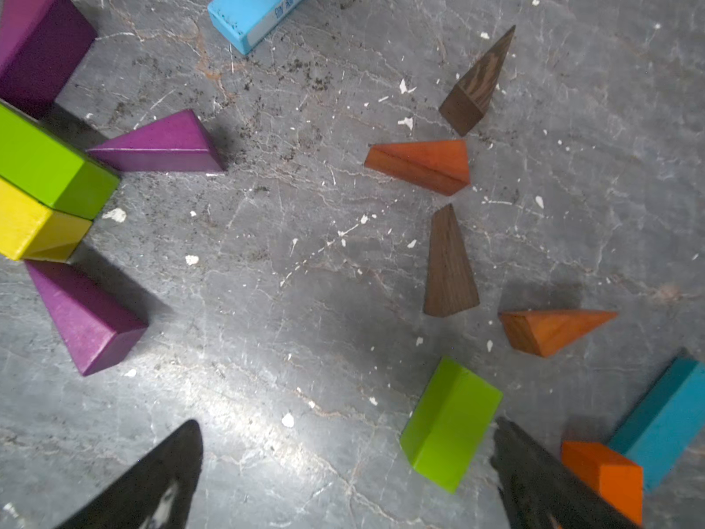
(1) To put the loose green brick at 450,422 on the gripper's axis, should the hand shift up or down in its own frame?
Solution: down
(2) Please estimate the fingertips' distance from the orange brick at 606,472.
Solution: 0.187 m
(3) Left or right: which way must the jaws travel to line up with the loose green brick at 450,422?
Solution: right
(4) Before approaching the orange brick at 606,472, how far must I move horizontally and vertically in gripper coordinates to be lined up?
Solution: right: 0.152 m, down: 0.097 m
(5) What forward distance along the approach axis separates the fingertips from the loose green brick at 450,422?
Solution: 0.052 m
